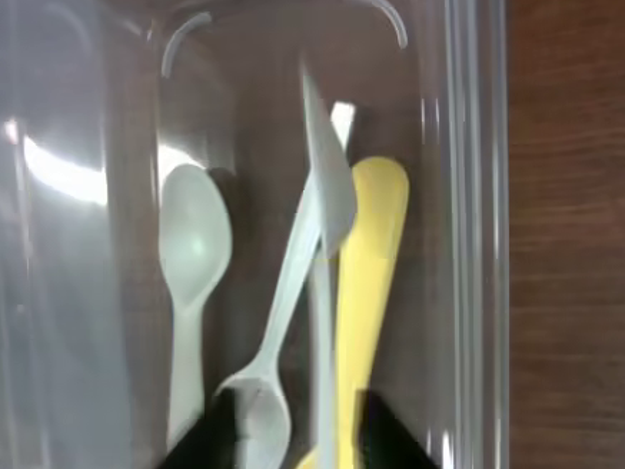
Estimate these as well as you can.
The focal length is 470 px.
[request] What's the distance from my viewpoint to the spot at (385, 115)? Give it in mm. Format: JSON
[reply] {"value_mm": 175}
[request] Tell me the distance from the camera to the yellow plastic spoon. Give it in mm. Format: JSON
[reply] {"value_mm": 167}
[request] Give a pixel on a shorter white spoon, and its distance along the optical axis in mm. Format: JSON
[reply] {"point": [192, 242], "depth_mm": 183}
